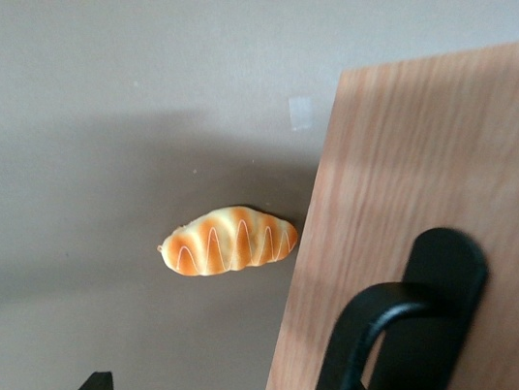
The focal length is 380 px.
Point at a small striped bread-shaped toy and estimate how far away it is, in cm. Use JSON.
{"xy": [228, 243], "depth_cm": 34.5}
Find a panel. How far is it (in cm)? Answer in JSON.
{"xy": [420, 146], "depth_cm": 14.4}
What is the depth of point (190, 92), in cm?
33.0
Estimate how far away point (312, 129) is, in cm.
37.7
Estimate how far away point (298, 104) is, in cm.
36.5
